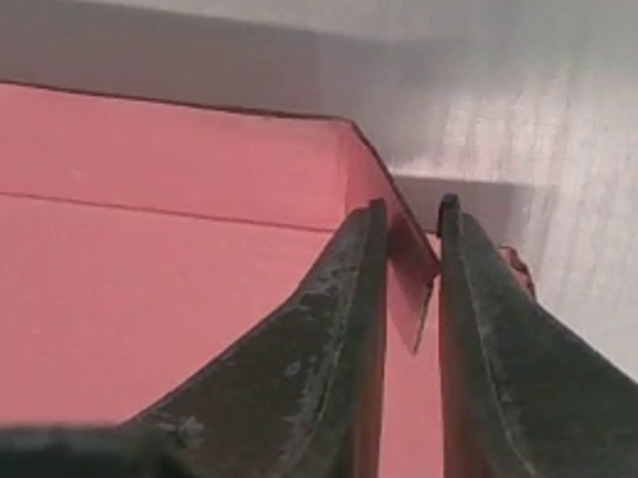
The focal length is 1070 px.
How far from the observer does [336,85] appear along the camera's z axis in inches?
6.69

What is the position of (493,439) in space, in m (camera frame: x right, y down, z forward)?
(0.012, 0.014, 0.075)

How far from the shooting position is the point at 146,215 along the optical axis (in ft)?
0.603

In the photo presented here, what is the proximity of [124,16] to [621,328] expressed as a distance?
0.332 ft

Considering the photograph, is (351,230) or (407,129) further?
(407,129)

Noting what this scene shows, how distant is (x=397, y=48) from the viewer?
16.5 centimetres

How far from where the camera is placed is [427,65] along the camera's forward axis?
166 millimetres

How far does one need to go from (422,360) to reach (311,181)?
0.037m

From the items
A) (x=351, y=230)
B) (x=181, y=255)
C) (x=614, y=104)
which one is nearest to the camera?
(x=351, y=230)

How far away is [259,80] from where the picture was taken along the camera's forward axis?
0.171 metres

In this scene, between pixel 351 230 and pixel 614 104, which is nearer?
pixel 351 230

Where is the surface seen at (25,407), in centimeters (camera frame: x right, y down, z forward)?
(-5.5, 3.1, 21.2)

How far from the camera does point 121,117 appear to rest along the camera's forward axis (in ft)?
0.572

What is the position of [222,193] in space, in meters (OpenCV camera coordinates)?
(-0.015, -0.008, 0.180)

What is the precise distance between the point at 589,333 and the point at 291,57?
73 mm

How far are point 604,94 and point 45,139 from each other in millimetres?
91

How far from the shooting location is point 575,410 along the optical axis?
0.263 ft

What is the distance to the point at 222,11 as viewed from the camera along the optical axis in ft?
0.543

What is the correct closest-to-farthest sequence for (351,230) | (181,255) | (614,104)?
(351,230) < (614,104) < (181,255)

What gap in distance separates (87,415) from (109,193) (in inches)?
1.96

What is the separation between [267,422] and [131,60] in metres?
0.105

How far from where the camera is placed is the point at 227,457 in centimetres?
7.2

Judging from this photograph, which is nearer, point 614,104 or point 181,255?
point 614,104
